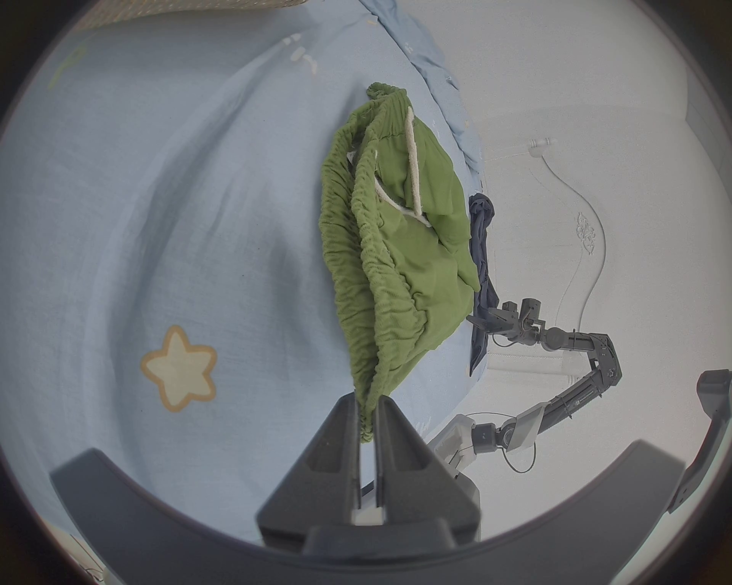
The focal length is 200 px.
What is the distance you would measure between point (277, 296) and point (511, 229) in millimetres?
1200

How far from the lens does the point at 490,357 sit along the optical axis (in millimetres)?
840

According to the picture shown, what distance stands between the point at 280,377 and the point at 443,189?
22.2cm

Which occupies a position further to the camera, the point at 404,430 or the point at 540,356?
the point at 540,356

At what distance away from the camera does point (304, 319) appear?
11.9 centimetres

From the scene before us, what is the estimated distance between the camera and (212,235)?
7.8cm

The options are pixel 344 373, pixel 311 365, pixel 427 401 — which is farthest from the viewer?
pixel 427 401

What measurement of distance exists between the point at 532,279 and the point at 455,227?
884 mm

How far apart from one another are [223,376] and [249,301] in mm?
41

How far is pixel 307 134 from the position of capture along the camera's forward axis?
11.7 cm

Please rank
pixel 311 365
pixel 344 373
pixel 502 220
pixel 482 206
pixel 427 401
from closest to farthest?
pixel 311 365 → pixel 344 373 → pixel 427 401 → pixel 482 206 → pixel 502 220

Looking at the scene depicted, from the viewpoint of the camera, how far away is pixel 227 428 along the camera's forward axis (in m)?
0.075

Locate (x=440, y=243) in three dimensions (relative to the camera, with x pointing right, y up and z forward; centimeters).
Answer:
(9.7, 6.5, 24.5)

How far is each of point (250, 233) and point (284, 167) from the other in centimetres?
5.1

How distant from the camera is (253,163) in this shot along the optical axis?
0.091 m

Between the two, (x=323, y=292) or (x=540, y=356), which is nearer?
(x=323, y=292)

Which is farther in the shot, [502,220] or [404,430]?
[502,220]

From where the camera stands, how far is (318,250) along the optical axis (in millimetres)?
129

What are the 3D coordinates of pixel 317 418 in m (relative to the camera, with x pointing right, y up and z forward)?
(-0.034, -0.088, 0.121)

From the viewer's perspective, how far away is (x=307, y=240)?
122 millimetres

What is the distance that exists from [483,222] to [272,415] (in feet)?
2.556

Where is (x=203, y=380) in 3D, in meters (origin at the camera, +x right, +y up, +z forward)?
(-0.076, -0.041, 0.071)

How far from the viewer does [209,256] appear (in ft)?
0.254
